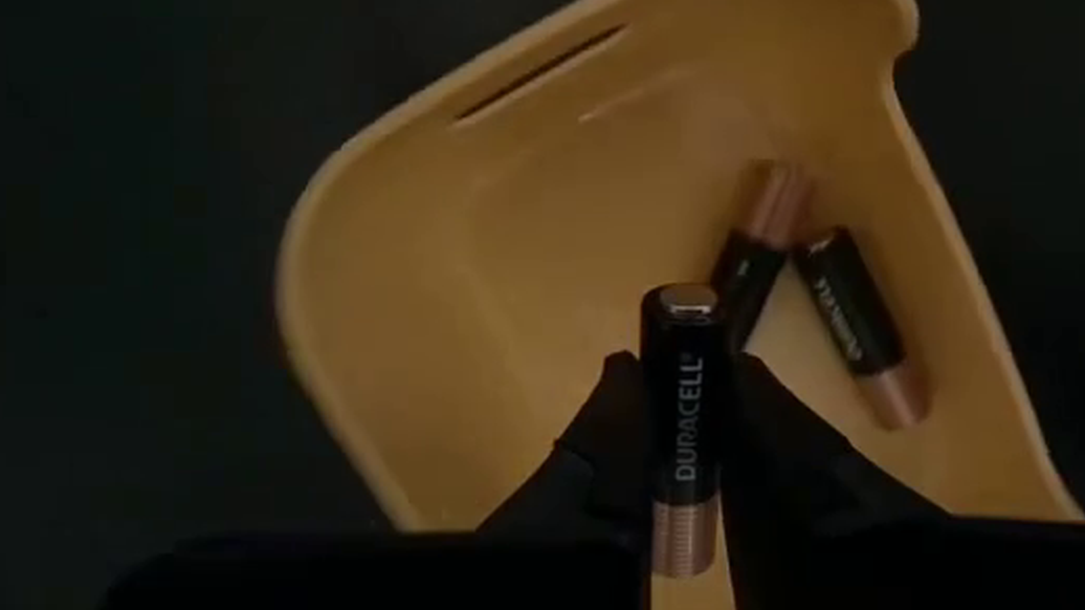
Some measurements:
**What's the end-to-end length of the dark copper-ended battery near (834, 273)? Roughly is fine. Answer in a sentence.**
That's around 5 cm.

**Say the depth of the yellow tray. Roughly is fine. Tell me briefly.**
Close to 16 cm.

